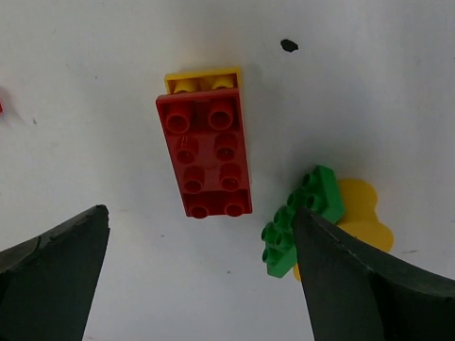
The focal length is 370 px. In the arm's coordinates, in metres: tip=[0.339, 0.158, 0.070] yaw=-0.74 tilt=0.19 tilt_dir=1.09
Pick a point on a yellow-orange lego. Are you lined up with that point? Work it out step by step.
Yellow-orange lego: pixel (222, 78)
Where the gripper would land: (202, 186)
Error right in the image ≈ 0.008 m
Error up in the image ≈ 0.041 m
Image right, in the arm's axes = (cos(yaw), sin(yaw)) = (cos(-0.74), sin(-0.74)) = (0.738, -0.674)
Image up, in the arm's axes = (-sin(yaw), cos(yaw)) = (0.674, 0.738)
Move = error right · image right + error up · image up = 0.008 · (0.738, -0.674) + 0.041 · (0.674, 0.738) = (0.034, 0.025) m
Target = tip + move = (0.339, 0.158) + (0.034, 0.025) = (0.373, 0.183) m
Length of the move = √(0.034² + 0.025²) = 0.042 m
Lined up (within 0.02 m)? 0.042 ≥ 0.02, so no
